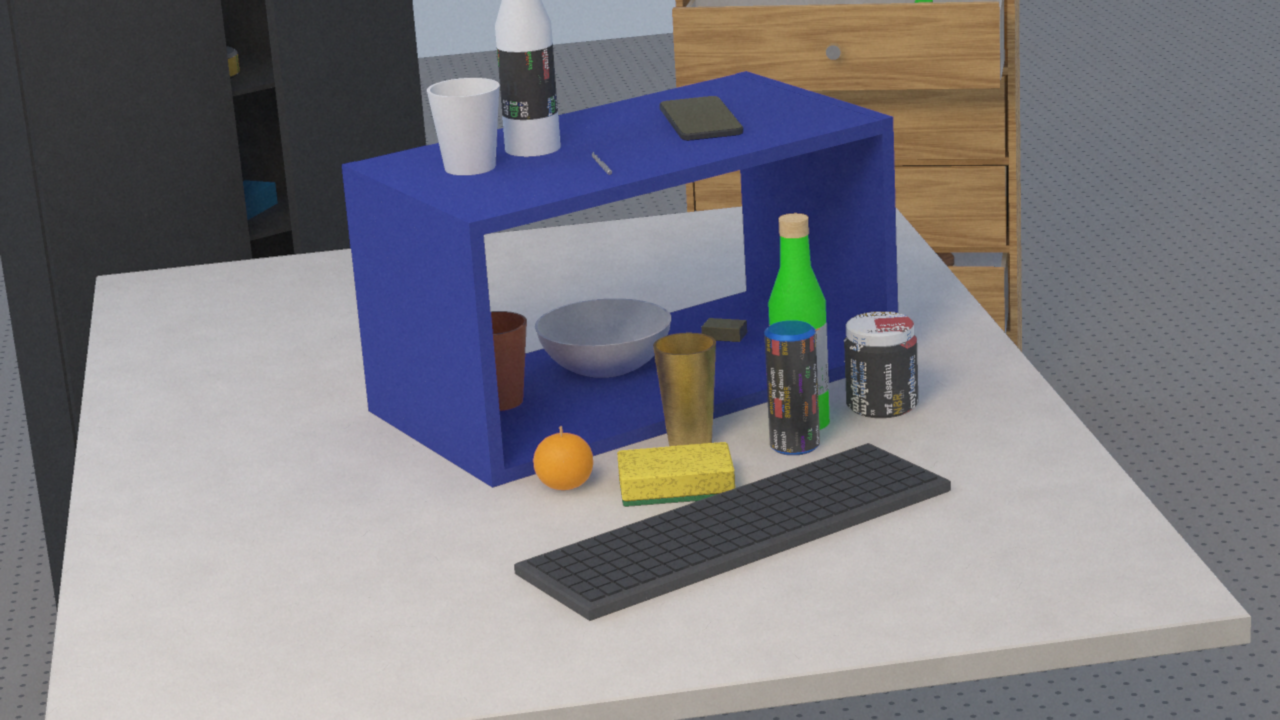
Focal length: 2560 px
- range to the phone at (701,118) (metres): 2.8
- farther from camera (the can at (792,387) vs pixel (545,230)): pixel (545,230)
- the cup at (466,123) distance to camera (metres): 2.7
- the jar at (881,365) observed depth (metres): 2.7
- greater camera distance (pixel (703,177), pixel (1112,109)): pixel (1112,109)
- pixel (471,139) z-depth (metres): 2.7
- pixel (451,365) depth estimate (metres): 2.7
